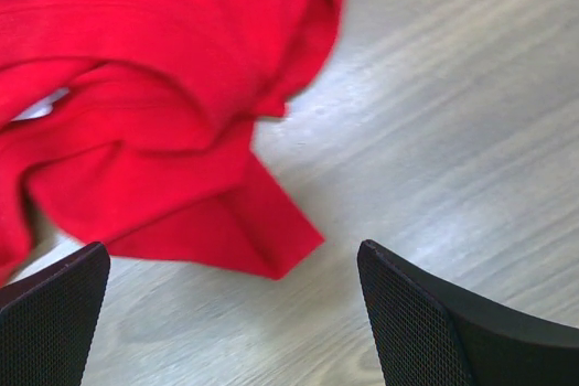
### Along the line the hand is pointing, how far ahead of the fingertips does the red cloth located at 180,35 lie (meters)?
0.067 m or so.

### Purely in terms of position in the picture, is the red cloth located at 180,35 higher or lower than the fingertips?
In the picture, the red cloth located at 180,35 appears higher than the fingertips.

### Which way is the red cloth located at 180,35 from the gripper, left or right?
Left, as far as I can tell.

